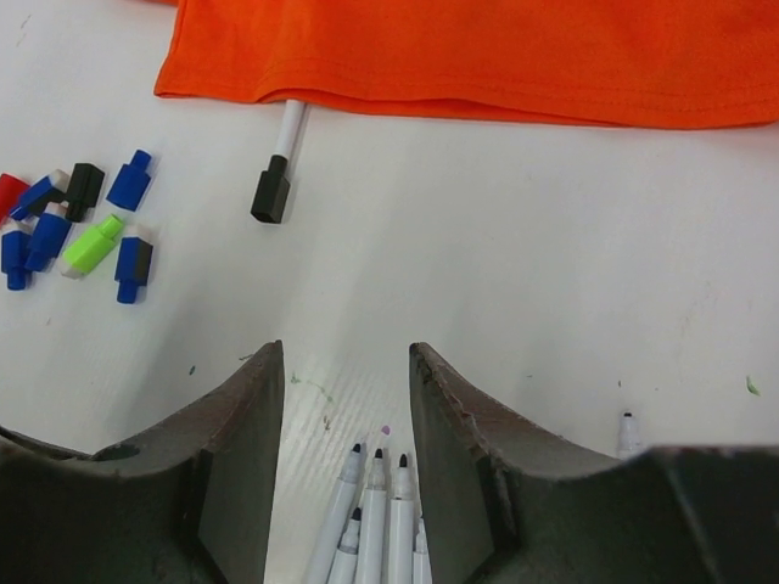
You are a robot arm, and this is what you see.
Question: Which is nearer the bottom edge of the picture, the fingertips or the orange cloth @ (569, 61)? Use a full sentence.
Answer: The fingertips are closer to the bottom edge than the orange cloth @ (569, 61).

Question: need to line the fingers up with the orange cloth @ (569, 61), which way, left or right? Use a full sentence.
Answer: Relative to the end effector, the orange cloth @ (569, 61) falls on the right.

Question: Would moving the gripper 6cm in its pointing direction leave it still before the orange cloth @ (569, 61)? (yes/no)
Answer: yes

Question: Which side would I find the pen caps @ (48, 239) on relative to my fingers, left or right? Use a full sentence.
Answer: For alignment with the pen caps @ (48, 239), the direction of travel is left.

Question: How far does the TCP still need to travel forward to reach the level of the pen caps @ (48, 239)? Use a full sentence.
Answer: In the gripper's forward direction, the gap from the tips to the pen caps @ (48, 239) measures 12.7cm.

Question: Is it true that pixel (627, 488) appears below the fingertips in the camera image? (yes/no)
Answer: Yes.

